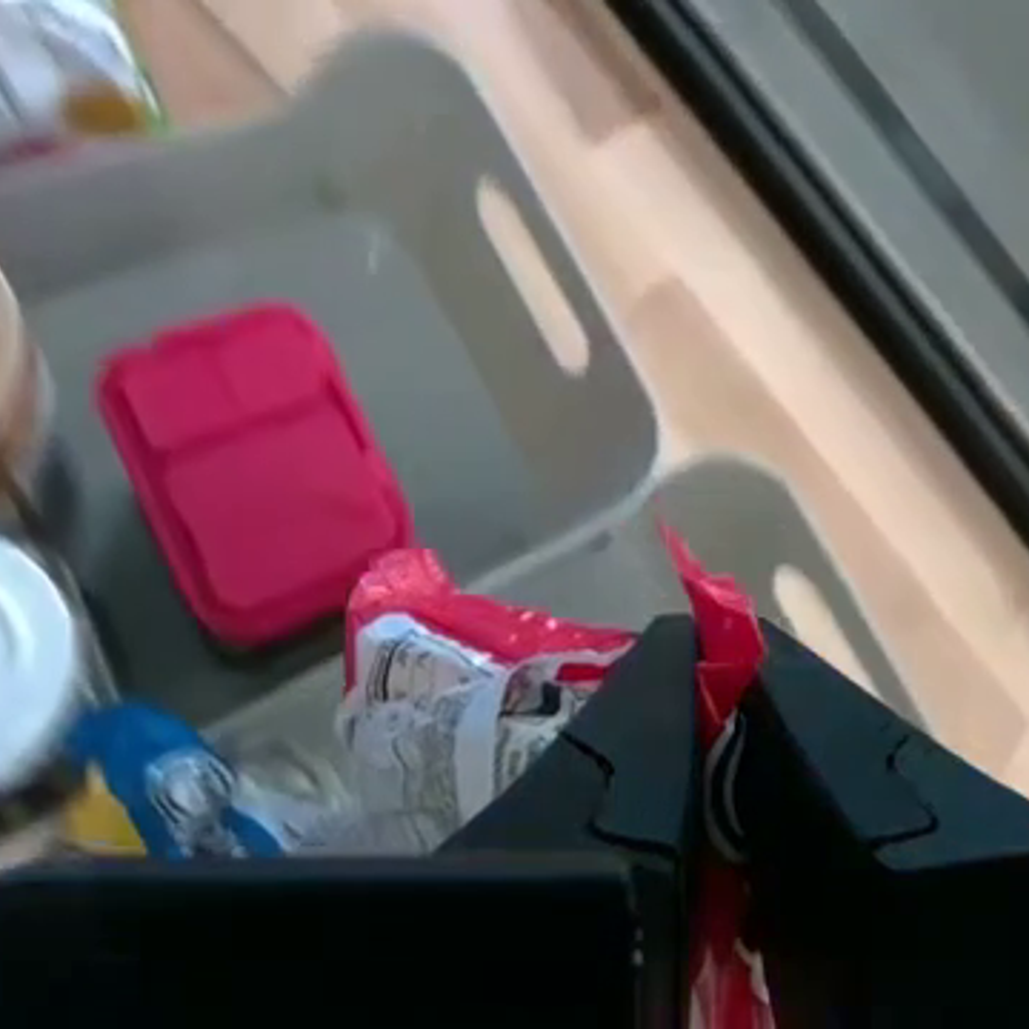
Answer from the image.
the red-lidded box at (227,404) physical width	2 inches
the red-lidded box at (227,404) actual length	3 inches
